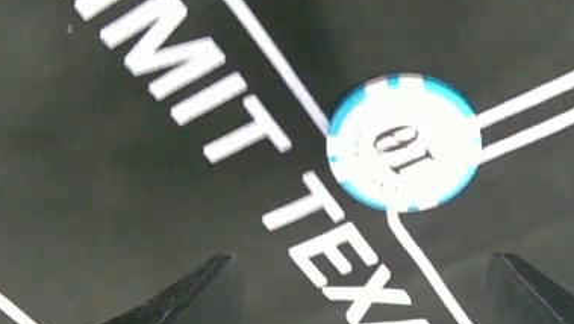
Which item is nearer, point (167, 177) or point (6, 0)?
point (6, 0)

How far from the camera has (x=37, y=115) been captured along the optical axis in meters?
0.179

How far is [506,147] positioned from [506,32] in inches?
1.27

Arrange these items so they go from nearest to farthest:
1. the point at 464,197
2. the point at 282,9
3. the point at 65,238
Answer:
the point at 282,9, the point at 464,197, the point at 65,238

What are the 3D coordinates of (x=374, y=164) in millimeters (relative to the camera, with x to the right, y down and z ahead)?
(24, 1, 174)

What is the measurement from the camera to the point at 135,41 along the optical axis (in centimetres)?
16.3

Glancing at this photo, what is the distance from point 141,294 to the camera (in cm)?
21.3

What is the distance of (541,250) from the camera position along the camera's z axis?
0.610 feet

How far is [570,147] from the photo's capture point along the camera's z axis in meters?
0.165

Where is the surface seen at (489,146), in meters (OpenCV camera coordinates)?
(0.053, -0.004, 0.168)

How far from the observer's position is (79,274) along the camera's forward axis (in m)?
0.211

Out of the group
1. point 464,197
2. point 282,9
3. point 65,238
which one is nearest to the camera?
point 282,9

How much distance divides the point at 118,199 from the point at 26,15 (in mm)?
55

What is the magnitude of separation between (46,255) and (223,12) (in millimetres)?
100

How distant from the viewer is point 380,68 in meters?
0.159

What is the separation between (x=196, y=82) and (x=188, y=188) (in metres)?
0.034

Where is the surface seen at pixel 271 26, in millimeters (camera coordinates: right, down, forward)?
(-3, -32, 156)

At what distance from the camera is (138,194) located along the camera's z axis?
0.623ft

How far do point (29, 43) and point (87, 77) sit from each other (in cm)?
1.5

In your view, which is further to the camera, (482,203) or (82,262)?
(82,262)

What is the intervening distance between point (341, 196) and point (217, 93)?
4.4cm

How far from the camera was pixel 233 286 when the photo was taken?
0.511ft

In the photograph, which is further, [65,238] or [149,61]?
[65,238]
